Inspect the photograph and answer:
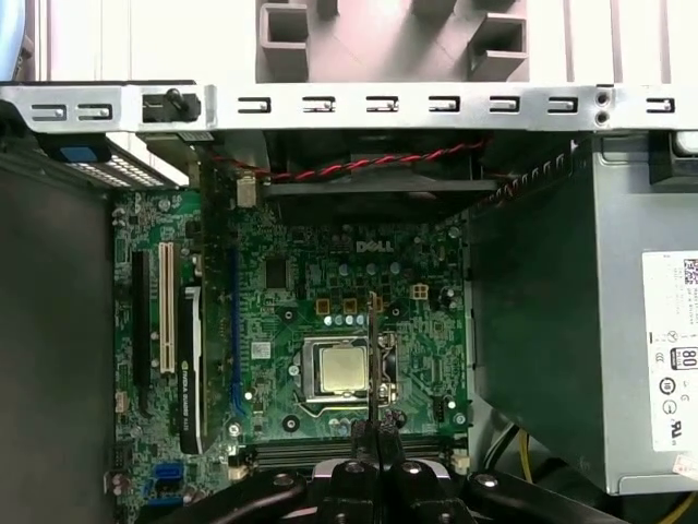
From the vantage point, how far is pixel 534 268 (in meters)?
0.220

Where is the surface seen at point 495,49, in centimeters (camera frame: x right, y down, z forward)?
(10.9, -16.1, 31.6)

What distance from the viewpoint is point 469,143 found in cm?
16.2

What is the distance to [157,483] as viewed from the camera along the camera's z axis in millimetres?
288

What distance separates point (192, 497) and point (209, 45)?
0.321 meters

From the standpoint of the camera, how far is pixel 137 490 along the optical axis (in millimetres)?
287

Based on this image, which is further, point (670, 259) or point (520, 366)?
point (520, 366)

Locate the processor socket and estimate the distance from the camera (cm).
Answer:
(340,370), 29.5 cm

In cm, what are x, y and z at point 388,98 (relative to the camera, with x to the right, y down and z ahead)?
(1.4, -5.9, 15.0)

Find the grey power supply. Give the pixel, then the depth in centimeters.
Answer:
(578, 329), 18.2 centimeters

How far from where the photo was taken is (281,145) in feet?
0.536

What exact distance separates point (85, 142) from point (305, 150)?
3.30 inches

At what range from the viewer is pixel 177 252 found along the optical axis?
0.288 meters

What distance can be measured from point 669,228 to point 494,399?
0.152m

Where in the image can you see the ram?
(373, 354)

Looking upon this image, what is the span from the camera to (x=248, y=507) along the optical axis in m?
0.091

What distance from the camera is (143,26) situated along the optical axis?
0.317 m

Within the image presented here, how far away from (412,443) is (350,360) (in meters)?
0.074

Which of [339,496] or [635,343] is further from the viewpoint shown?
[635,343]

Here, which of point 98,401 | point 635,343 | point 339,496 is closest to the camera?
point 339,496
